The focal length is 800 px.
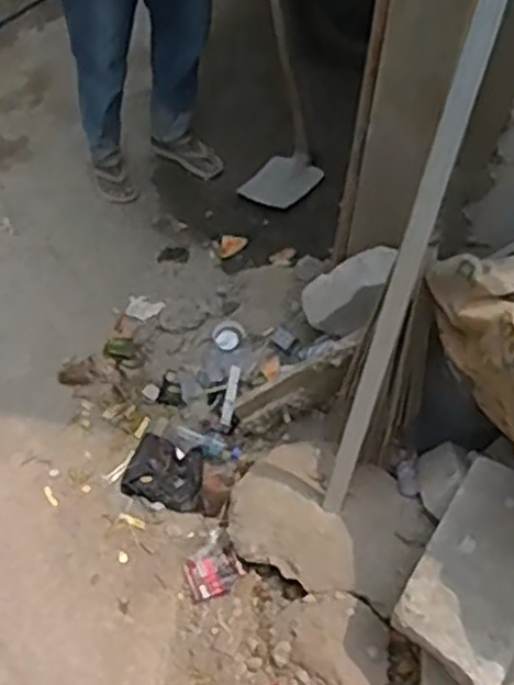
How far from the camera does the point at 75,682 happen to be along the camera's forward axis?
1390 mm

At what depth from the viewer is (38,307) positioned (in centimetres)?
195.7

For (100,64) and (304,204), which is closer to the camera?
(100,64)

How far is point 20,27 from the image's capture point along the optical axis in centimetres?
261.6

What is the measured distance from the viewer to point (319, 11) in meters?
2.560

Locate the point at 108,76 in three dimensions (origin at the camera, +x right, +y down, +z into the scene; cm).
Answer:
(-35.5, -62.0, 196.2)

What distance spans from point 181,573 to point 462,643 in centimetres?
54.0

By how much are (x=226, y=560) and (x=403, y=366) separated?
504 mm

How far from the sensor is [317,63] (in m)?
2.666

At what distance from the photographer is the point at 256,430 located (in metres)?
1.690

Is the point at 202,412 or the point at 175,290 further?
the point at 175,290

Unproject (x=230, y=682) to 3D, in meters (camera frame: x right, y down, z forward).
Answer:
(-0.047, 0.625, 1.422)

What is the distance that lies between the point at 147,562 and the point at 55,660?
260 millimetres

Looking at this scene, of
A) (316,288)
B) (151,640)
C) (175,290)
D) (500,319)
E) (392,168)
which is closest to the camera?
(500,319)

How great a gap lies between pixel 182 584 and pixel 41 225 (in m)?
1.076

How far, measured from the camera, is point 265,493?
155.0 centimetres

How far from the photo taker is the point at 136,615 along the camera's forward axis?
4.862 ft

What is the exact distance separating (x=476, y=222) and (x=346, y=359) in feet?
1.220

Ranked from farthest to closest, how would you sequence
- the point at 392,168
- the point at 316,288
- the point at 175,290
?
the point at 175,290 > the point at 316,288 > the point at 392,168

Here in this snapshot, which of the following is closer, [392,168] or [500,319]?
[500,319]

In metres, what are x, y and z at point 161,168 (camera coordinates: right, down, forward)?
(-0.264, -0.468, 2.258)

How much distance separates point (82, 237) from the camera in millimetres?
2099

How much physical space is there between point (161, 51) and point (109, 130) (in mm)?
251
